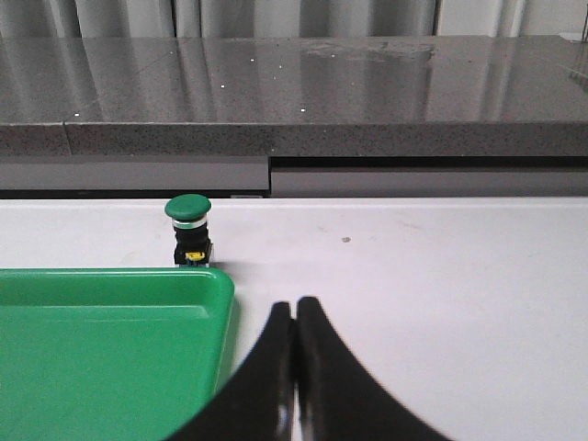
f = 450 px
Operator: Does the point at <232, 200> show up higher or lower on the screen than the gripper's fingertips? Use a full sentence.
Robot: In the photo, the point at <232, 200> appears higher than the gripper's fingertips.
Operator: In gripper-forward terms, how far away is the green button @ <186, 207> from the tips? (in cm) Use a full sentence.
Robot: The approach-axis offset between the TCP and the green button @ <186, 207> is 25.9cm.
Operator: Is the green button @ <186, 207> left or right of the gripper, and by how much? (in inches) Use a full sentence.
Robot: The left-right offset of the green button @ <186, 207> with respect to the end effector is 3.6in to the left.
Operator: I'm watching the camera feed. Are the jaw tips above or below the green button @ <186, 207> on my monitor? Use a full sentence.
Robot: In the image, the jaw tips are below the green button @ <186, 207>.
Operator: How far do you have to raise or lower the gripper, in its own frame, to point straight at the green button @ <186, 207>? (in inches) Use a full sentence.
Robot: For the arm to point straight at the green button @ <186, 207>, its up/down shift in the gripper's own frame is 2.4in down.
